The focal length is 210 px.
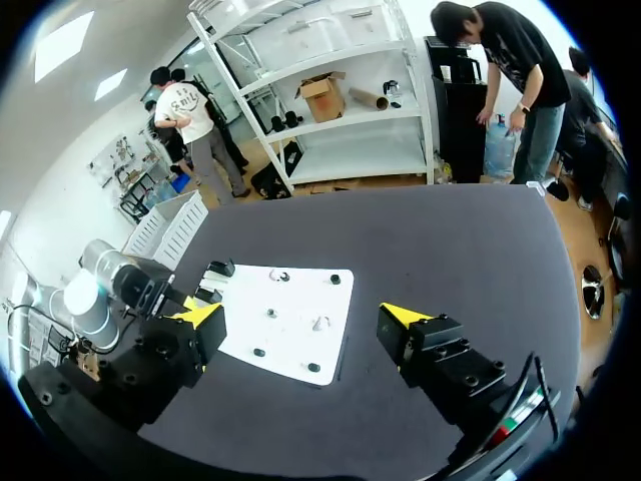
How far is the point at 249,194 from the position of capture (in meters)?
2.094

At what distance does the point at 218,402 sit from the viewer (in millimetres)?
218

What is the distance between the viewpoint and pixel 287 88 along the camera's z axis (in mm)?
1426

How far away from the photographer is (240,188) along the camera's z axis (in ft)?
6.862

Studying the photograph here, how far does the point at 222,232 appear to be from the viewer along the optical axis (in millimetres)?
486

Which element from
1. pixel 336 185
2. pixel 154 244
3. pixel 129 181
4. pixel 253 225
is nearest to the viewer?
pixel 253 225

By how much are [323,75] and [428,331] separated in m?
1.587

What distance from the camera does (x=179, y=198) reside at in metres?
0.589

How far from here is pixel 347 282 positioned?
0.283 meters

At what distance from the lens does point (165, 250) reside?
1.462 ft

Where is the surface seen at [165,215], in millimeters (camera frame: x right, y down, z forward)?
(-550, -70, 686)

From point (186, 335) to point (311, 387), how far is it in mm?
211

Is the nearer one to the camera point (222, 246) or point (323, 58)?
point (222, 246)

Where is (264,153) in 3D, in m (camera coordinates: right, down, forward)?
(-0.588, -1.092, 2.705)

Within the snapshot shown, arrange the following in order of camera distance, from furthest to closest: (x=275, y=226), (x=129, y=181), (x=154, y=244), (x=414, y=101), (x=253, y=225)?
(x=129, y=181) → (x=414, y=101) → (x=154, y=244) → (x=253, y=225) → (x=275, y=226)

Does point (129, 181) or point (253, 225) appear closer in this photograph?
point (253, 225)

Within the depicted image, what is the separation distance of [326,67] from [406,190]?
4.674 ft

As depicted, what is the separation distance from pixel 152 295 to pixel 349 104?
1.494 m

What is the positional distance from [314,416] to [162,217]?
32.42 inches

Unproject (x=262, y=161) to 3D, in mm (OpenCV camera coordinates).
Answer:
(-571, -912, 2532)

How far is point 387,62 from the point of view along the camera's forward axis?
41.14 inches

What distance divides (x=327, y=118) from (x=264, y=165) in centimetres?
142.6

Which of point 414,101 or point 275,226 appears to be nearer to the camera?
point 275,226
